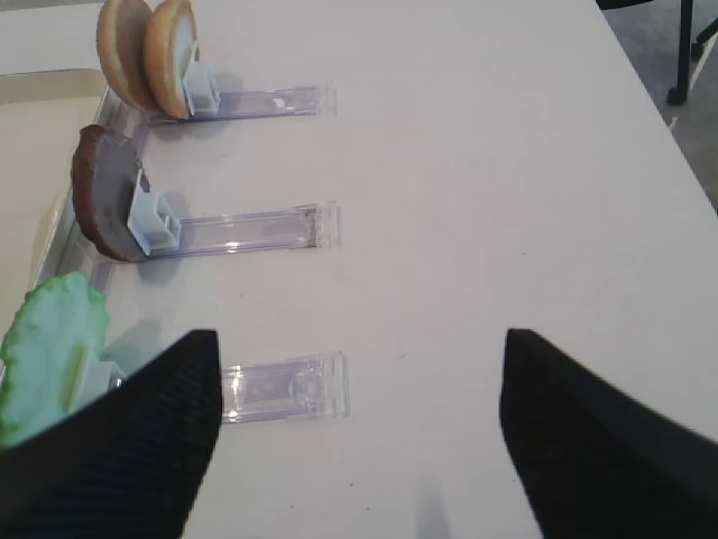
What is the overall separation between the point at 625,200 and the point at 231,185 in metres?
0.302

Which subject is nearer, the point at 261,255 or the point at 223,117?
the point at 261,255

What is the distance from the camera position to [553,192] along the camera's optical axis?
0.417 metres

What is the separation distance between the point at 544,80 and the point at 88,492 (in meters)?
0.509

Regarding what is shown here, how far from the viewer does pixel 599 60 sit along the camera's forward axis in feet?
1.676

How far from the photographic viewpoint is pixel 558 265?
0.377 m

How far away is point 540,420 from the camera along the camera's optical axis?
0.326 feet

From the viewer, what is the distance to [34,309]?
0.272 meters

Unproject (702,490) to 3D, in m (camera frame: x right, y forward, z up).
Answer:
(0.037, 0.060, -0.026)

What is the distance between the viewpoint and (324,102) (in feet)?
1.629

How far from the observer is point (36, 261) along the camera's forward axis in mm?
402

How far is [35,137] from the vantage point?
0.489 metres

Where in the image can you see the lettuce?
(51, 349)

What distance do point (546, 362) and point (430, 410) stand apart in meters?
0.234

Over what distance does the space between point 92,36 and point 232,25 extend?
0.151 metres

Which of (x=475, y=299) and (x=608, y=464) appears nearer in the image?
(x=608, y=464)

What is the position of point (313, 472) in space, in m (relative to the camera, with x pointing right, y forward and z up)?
(-0.027, 0.305, -0.122)

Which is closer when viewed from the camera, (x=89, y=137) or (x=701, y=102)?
(x=89, y=137)
